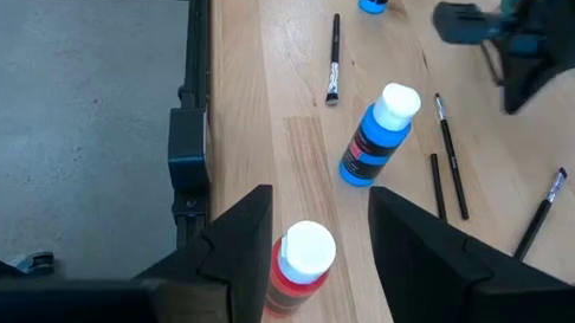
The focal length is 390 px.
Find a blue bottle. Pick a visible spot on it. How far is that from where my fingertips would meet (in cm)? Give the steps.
Where the fingertips would meet: at (326, 202), depth ≈ 10.9 cm
Blue bottle: at (383, 128), depth ≈ 26.7 cm
Forward = object depth - fingertip depth = 26.7 - 10.9 = 15.8 cm
Right of the fingertips ≈ 5.5 cm
Down from the fingertips ≈ -2.4 cm
Total distance = √(forward² + right² + down²) = √(15.8² + 5.5² + (-2.4)²) = 16.9 cm
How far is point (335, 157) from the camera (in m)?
0.342
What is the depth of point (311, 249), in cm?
18.8
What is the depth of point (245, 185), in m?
0.313
